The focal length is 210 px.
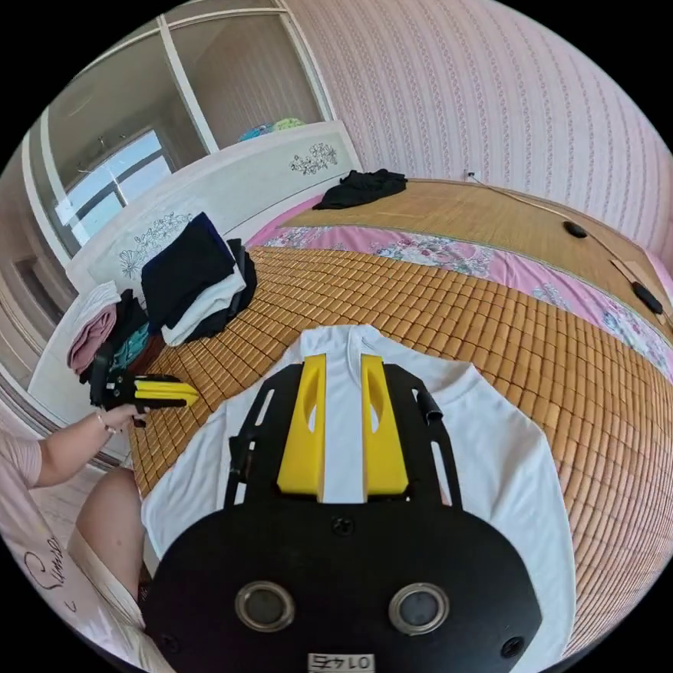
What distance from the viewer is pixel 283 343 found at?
0.526m

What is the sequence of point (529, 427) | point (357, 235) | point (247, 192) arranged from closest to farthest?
point (529, 427)
point (357, 235)
point (247, 192)

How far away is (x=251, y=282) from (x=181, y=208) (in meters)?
0.830

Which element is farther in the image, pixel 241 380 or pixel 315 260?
pixel 315 260

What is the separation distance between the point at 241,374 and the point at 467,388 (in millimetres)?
493

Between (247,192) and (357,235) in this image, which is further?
(247,192)

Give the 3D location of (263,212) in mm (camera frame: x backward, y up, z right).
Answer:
(-1270, 834, -486)

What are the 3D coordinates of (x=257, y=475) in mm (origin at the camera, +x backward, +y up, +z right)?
(-57, -44, -26)

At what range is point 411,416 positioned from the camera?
0.251 ft

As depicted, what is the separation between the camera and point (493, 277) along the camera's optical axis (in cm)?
48.5

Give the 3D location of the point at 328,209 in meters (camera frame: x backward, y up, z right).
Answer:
(-1.243, 0.803, -0.052)

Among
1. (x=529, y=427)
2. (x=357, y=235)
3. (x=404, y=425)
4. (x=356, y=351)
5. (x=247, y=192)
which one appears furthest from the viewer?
(x=247, y=192)

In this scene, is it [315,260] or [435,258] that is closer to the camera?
[435,258]

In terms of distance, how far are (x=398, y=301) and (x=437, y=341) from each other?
0.509 ft

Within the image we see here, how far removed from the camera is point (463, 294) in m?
0.471

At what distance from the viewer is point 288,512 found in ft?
0.141

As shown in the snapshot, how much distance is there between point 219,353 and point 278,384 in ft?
1.934

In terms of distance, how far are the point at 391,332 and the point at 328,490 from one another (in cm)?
32.9

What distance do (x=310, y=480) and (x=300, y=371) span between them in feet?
0.177

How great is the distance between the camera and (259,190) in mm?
1194

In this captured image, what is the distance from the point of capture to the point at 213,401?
46.6cm

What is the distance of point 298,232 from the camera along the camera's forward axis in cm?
108.7

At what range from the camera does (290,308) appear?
0.618 m
